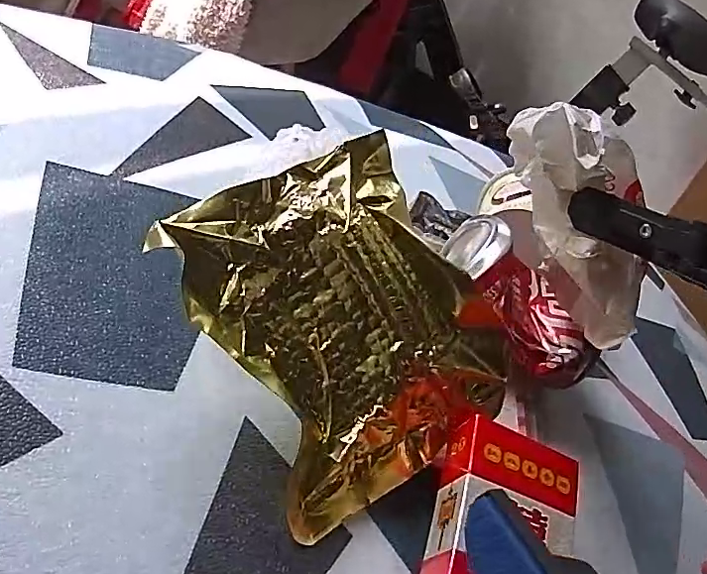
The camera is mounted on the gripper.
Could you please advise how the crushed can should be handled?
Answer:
Grip it gently around its body and watch out for any sharp creased edges.
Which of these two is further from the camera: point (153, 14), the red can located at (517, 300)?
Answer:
That's point (153, 14).
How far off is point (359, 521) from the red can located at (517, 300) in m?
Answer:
The distance is about 0.157 meters.
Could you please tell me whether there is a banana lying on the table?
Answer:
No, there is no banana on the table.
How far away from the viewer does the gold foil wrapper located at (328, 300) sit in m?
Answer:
Looks like 0.219 meters.
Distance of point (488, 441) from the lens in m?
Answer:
0.225 meters or so.
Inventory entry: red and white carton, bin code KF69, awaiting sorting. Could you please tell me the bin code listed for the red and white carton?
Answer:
Bin code KF69
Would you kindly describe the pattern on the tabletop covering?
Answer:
It has dark and grey-blue angular geometric shapes on a pale background.
